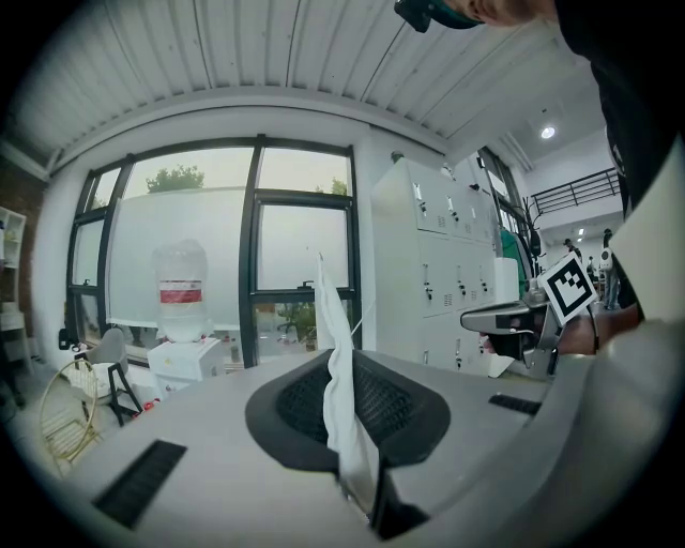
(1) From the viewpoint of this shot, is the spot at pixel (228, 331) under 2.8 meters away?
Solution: Yep.
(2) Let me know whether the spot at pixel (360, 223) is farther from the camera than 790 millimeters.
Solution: Yep.
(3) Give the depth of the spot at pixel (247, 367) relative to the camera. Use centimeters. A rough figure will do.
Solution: 110 centimeters.
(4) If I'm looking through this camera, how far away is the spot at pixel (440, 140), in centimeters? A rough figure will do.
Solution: 157 centimeters.
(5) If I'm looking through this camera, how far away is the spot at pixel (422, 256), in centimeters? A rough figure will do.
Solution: 80 centimeters.
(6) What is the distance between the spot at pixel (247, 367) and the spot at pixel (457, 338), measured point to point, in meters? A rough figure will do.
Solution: 1.56 meters.
